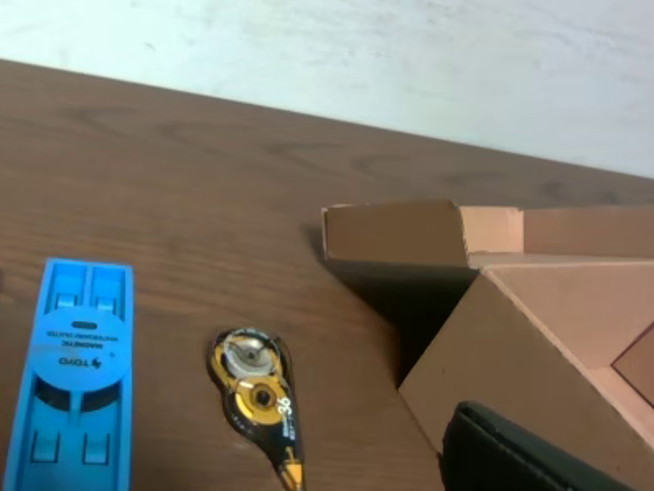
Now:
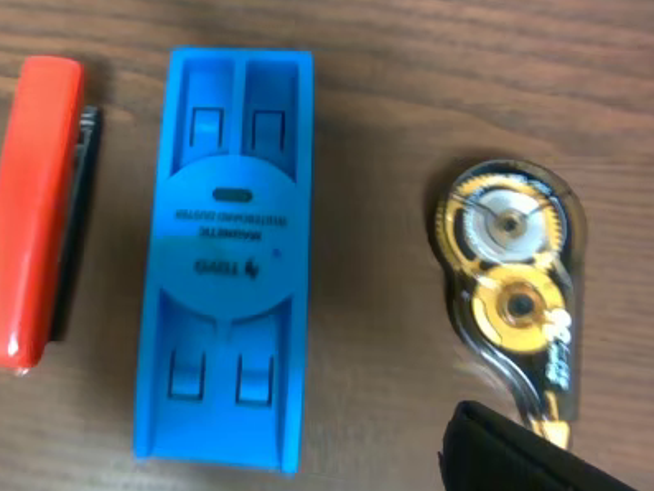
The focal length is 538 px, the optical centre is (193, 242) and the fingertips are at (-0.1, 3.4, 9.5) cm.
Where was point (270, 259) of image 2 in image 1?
[109, 358]
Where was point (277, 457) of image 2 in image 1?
out of view
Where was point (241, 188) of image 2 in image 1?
[90, 322]
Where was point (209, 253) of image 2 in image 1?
[68, 354]
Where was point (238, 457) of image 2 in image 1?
out of view
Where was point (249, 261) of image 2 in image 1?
[95, 359]
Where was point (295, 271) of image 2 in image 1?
[124, 365]
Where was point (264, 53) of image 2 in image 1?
[104, 264]
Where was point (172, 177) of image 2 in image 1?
[45, 315]
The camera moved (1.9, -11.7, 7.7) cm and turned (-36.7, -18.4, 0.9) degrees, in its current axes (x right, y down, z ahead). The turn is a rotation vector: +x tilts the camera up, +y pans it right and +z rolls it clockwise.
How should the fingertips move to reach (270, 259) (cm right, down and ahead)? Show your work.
In image 1: (109, 358)
Lens distortion: small
With the camera's turn undone = (109, 358) rotated by (36.7, 18.4, -0.9) degrees = (289, -7)
Disparity in y = -7 − 259 = -266 px
Pixels from centre = -7 − 242 = -249 px
Depth = (focal length × move down − pixels from centre × move ahead) ÷ disparity = (538 × (-11.7) − (-249) × 7.7) ÷ (-266) = (-6294.6 − (-1917.3)) ÷ (-266) = -4377.3 ÷ (-266) = 16.5 cm
Right of the camera = (x − centre x) × depth ÷ focal length = (270 − 193) × 16.5 ÷ 538 = 2.4 cm
Down from the camera = (y − centre y) × depth ÷ focal length = (259 − 242) × 16.5 ÷ 538 = 0.5 cm
Offset = (right, down, depth) − fingertips = (2.4, 0.5, 16.5) − (-0.1, 3.4, 9.5) = (2.5, -2.9, 7.0) cm
If I closed now, would that point be between the fingertips? no
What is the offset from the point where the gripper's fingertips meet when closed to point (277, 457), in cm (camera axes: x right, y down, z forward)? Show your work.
In image 1: out of view, so can't triangulate
Estimated depth ≈ 16.8 cm
Right of the camera = (x − centre x) × depth ÷ focal length = (277 − 193) × 16.8 ÷ 538 = 2.6 cm
Down from the camera = (y − centre y) × depth ÷ focal length = (457 − 242) × 16.8 ÷ 538 = 6.7 cm
Offset = (right, down, depth) − fingertips = (2.6, 6.7, 16.8) − (-0.1, 3.4, 9.5) = (2.7, 3.3, 7.3) cm
If I closed now, would that point be between the fingertips? no
